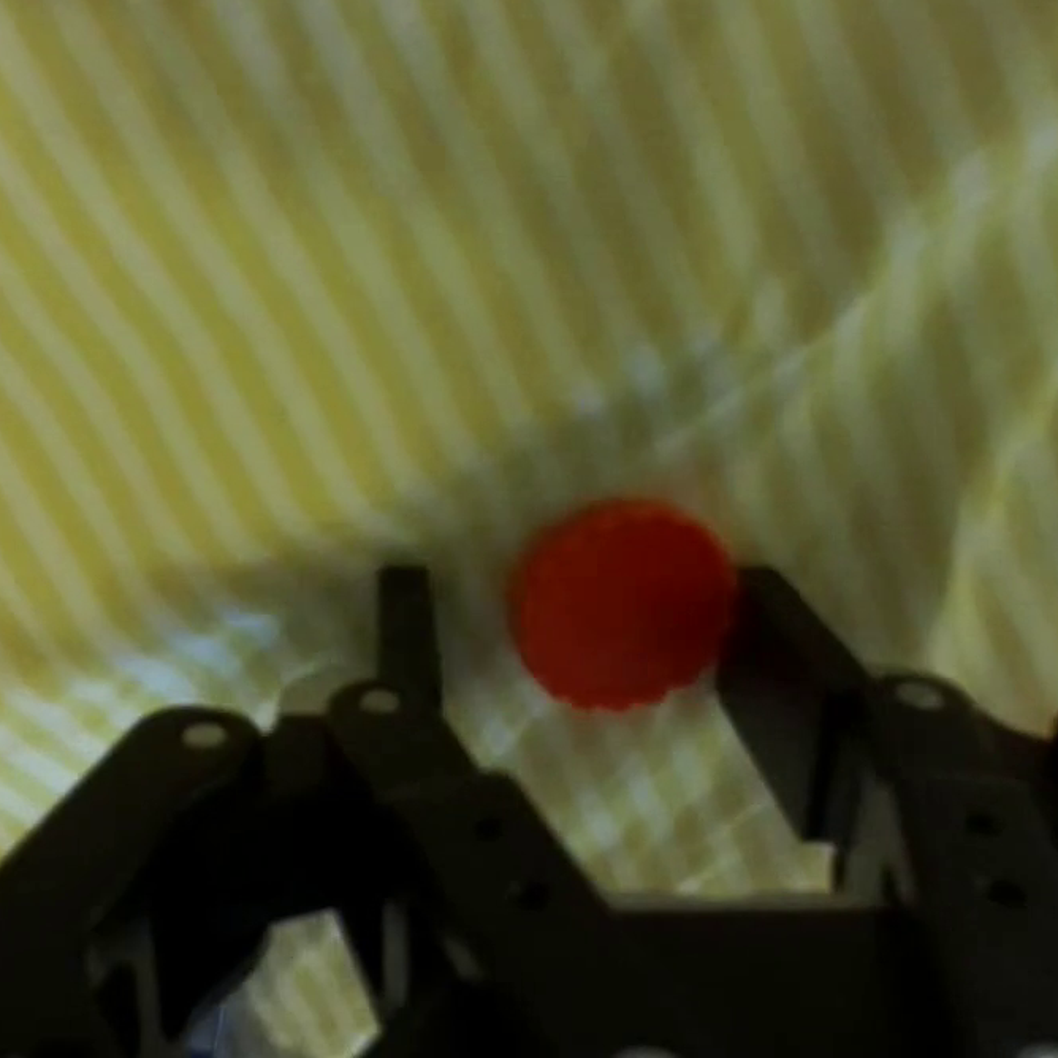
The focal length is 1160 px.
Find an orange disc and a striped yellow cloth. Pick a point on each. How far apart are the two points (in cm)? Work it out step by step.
Orange disc: at (626, 577), depth ≈ 15.6 cm
Striped yellow cloth: at (7, 284), depth ≈ 14.0 cm
Offset in the image plane ≈ 8.6 cm
Depth offset = 15.6 − 14.0 = 1.6 cm
Distance = √(offset in the image plane² + depth offset²) = √(8.6² + 1.6²) = 8.7 cm
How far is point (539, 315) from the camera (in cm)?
14.0
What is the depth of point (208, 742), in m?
0.116
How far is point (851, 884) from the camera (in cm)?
12.5
